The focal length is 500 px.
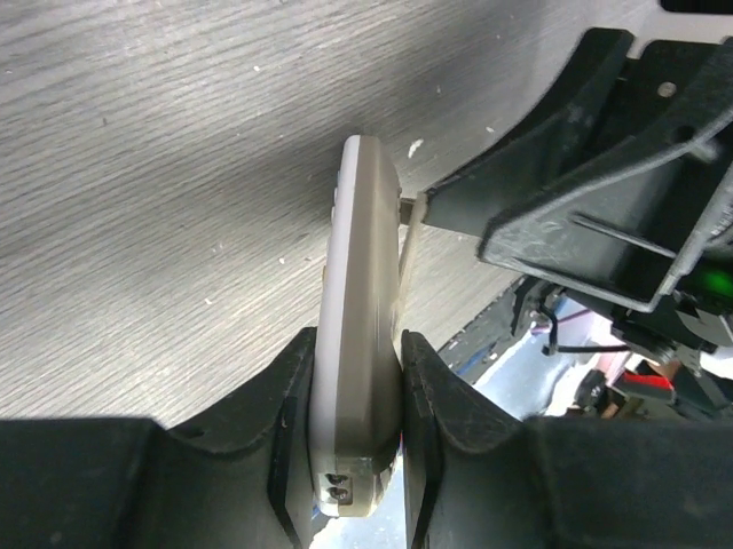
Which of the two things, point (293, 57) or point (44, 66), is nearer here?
point (44, 66)

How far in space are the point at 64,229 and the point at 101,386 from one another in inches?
2.49

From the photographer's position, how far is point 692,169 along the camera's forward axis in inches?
7.20

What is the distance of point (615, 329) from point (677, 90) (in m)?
0.311

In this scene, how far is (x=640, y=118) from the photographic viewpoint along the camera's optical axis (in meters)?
0.207

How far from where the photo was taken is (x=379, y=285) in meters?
0.132

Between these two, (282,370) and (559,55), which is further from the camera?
(559,55)

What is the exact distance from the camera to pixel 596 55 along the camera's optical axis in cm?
21.2

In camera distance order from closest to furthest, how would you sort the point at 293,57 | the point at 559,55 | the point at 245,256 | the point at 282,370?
the point at 282,370 < the point at 293,57 < the point at 245,256 < the point at 559,55

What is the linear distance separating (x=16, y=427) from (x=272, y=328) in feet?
0.625

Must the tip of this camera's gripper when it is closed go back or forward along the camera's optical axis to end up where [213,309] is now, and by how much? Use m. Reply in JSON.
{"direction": "forward", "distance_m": 0.042}

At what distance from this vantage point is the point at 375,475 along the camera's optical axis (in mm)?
102

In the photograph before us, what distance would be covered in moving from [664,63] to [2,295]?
0.250m

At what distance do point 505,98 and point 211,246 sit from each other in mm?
183

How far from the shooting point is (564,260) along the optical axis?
0.181m

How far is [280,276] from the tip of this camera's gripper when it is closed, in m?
0.071

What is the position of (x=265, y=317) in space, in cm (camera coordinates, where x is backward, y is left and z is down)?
(-21.5, 4.4, 1.9)

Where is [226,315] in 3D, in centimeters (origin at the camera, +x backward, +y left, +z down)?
(-19.8, 5.6, 1.6)

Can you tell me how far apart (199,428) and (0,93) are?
0.093 meters

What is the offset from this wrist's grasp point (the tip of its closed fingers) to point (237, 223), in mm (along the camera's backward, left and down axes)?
(-30, 43, -37)

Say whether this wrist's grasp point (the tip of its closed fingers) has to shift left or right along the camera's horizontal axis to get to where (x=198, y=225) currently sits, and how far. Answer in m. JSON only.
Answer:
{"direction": "left", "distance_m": 0.053}

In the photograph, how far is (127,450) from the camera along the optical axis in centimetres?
3.4

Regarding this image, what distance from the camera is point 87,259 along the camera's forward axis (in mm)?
144

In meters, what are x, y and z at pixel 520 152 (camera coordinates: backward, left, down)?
(-0.205, -0.064, -0.051)

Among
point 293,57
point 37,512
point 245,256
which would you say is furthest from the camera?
point 245,256

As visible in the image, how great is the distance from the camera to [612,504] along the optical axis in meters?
0.031

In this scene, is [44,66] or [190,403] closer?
[44,66]
